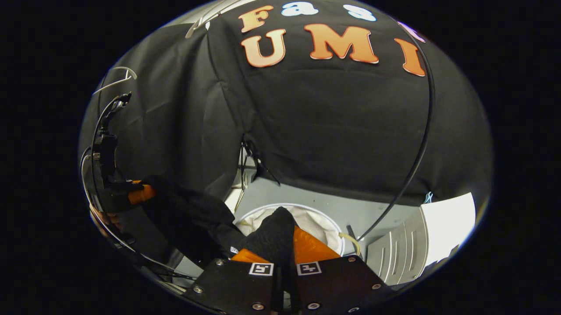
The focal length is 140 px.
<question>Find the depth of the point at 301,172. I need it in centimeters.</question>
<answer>around 113.8 centimeters</answer>
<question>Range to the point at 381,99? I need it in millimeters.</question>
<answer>around 529 millimeters</answer>
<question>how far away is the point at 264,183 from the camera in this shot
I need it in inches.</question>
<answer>around 50.6 inches</answer>
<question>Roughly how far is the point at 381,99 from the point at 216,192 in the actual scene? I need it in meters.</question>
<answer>around 1.430 meters</answer>
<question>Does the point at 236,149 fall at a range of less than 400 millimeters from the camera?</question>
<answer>no</answer>
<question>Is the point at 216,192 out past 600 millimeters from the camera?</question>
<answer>yes</answer>
